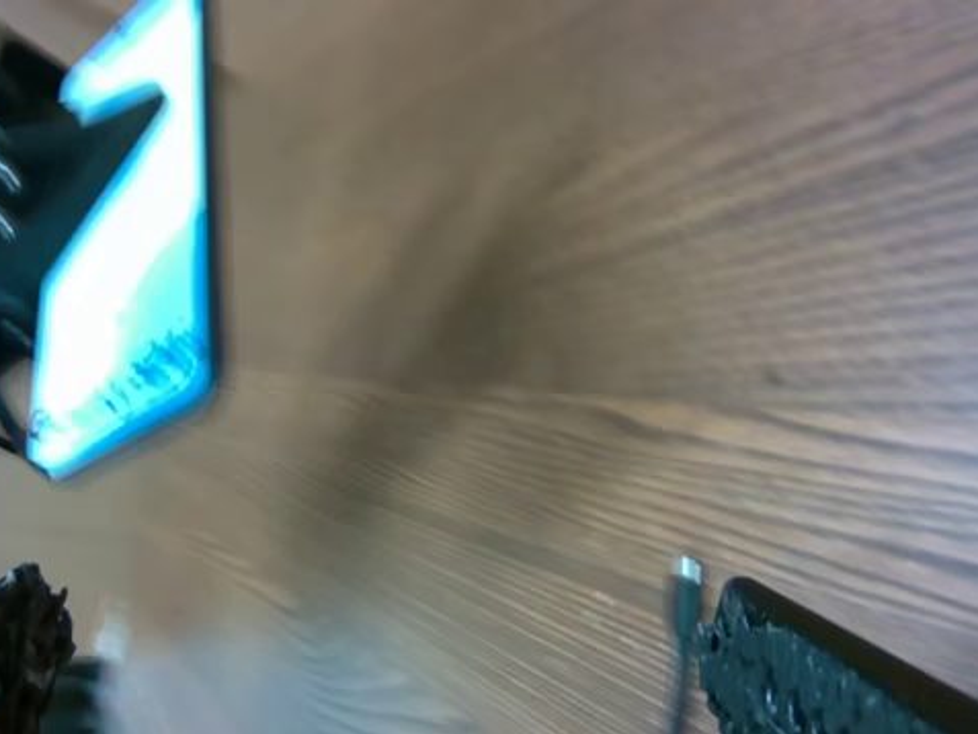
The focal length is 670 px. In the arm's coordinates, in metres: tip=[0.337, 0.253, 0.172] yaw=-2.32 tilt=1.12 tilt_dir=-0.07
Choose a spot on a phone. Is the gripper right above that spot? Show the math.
Phone: at (124, 370)
Where the gripper would land: (878, 609)
Error right in the picture ≈ -0.086 m
Error up in the picture ≈ 0.057 m
Picture right, in the arm's axes = (cos(yaw), sin(yaw)) = (cos(-2.32), sin(-2.32)) = (-0.681, -0.732)
Picture up, in the arm's axes = (-sin(yaw), cos(yaw)) = (0.732, -0.681)
Move = error right × picture right + error up × picture up = -0.086 × (-0.681, -0.732) + 0.057 × (0.732, -0.681) = (0.100, 0.024) m
Goal = tip + move = (0.337, 0.253) + (0.100, 0.024) = (0.437, 0.277) m
Distance to move = √(0.100² + 0.024²) = 0.103 m
Lined up (within 0.02 m)? 0.103 ≥ 0.02, so no
